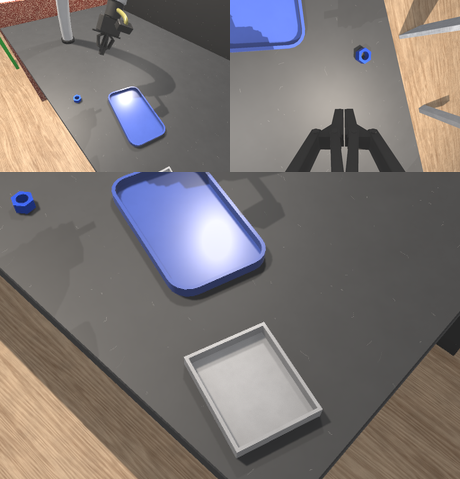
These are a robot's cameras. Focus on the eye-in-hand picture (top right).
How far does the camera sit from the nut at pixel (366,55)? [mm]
About 353 millimetres
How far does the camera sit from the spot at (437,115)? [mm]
About 1707 millimetres
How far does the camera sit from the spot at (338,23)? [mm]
About 317 millimetres
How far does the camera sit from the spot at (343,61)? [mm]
About 338 millimetres
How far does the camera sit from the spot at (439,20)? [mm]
About 1781 millimetres
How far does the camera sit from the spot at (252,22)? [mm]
About 249 millimetres
